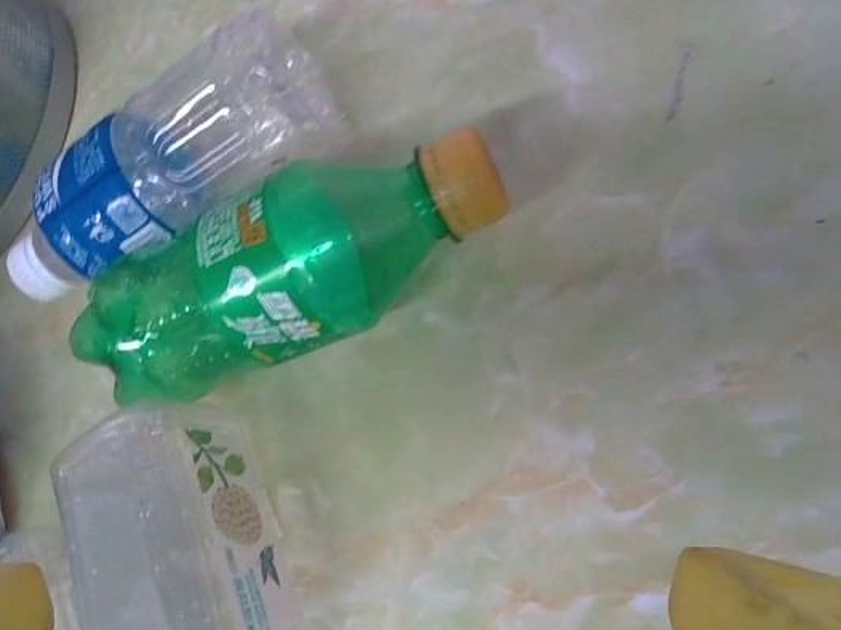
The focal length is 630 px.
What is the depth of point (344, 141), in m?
0.257
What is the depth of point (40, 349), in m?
0.333
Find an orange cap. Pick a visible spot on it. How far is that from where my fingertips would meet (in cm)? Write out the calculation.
Where the fingertips would meet: at (358, 587), depth ≈ 9.3 cm
Orange cap: at (461, 175), depth ≈ 17.8 cm
Forward = object depth - fingertip depth = 17.8 - 9.3 = 8.5 cm
Right of the fingertips ≈ 3.1 cm
Down from the fingertips ≈ -8.5 cm
Distance = √(forward² + right² + down²) = √(8.5² + 3.1² + (-8.5)²) = 12.4 cm
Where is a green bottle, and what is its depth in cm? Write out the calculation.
Position in the image: (294, 266)
Opposite edges: (247, 190), (332, 339)
Apparent size = √((332 - 247)² + (339 - 190)²) = 172 px
True size ≈ 5.4 cm
Depth = focal length × true size / apparent size = 630 × 5.4 / 172 = 19.8 cm
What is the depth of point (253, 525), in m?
0.213
